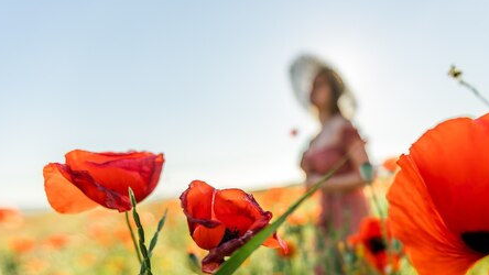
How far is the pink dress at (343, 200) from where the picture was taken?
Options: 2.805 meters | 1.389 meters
2.805 meters
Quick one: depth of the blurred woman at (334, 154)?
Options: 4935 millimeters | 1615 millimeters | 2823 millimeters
2823 millimeters
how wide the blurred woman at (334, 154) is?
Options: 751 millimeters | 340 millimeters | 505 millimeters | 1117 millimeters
340 millimeters
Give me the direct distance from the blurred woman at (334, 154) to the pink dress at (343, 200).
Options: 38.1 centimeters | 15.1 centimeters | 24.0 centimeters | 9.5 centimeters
24.0 centimeters
